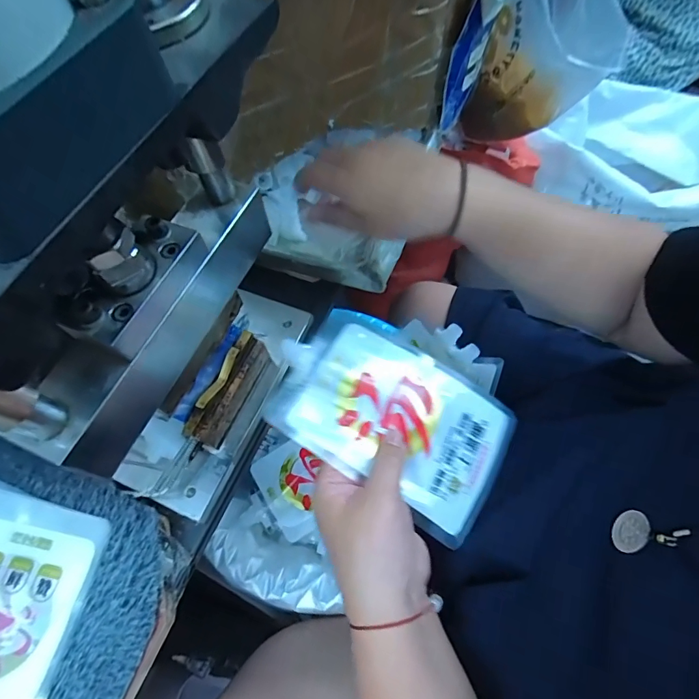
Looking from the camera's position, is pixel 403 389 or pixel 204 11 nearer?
pixel 204 11

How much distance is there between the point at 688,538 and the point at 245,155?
0.433 meters

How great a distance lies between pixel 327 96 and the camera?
1.272 feet

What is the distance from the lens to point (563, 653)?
0.253 metres

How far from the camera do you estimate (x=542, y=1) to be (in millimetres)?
476

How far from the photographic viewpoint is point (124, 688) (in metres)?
0.302

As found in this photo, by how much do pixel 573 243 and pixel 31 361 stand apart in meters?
0.362

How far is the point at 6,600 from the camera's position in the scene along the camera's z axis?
328 mm

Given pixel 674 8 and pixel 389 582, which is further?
pixel 674 8

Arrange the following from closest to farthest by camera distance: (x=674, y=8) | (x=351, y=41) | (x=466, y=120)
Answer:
(x=351, y=41)
(x=466, y=120)
(x=674, y=8)

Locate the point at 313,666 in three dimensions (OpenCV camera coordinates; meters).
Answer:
(-0.034, 0.295, 0.390)

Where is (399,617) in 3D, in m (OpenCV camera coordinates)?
(0.031, 0.166, 0.260)

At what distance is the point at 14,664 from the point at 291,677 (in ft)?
0.719

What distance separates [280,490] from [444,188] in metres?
0.395

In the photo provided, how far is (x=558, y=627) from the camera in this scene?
0.861 feet

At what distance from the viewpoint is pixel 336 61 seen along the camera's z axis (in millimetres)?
365

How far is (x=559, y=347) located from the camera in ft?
1.714

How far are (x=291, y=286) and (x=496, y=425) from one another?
0.291m

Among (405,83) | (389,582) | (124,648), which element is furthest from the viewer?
(405,83)

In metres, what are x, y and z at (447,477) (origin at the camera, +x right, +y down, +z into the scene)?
(0.076, 0.099, 0.326)

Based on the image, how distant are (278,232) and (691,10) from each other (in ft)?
3.029

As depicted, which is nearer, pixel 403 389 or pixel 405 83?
pixel 403 389

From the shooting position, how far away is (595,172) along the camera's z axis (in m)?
0.744
